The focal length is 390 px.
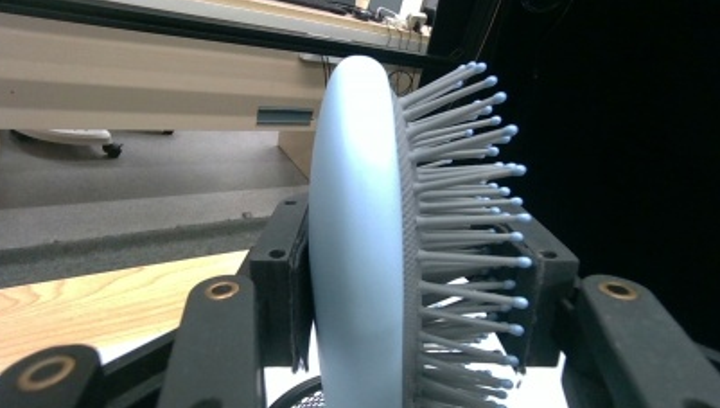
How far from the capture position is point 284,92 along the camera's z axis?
1345mm

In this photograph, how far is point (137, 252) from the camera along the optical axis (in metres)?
1.19

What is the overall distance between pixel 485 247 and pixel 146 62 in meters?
1.24

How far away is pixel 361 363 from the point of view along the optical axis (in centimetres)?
7.1

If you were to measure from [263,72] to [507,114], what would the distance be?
851 mm

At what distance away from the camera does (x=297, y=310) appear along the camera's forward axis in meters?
0.08

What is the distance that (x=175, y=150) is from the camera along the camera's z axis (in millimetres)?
1759

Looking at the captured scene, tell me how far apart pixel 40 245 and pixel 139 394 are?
54.15 inches

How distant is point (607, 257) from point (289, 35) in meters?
1.07

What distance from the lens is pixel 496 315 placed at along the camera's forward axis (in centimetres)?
8.4

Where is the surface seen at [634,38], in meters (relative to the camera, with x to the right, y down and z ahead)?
(0.714, -0.430, 1.010)

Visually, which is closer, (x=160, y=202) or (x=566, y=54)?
(x=566, y=54)

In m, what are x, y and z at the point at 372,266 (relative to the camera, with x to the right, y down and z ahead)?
(0.002, 0.011, 0.069)

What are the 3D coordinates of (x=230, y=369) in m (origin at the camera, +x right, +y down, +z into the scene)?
(-0.017, 0.022, 0.052)

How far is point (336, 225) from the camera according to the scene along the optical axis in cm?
7.2

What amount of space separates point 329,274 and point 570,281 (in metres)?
0.05

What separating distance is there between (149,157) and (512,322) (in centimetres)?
184.7

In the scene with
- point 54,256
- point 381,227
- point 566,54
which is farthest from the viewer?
point 566,54

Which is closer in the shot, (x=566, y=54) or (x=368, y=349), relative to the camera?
(x=368, y=349)

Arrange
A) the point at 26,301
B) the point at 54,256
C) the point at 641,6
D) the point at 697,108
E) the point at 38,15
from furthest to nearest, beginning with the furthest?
the point at 54,256 → the point at 641,6 → the point at 697,108 → the point at 38,15 → the point at 26,301

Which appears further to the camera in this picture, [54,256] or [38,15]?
[54,256]

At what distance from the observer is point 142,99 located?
1.13m

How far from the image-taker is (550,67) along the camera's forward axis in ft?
4.06
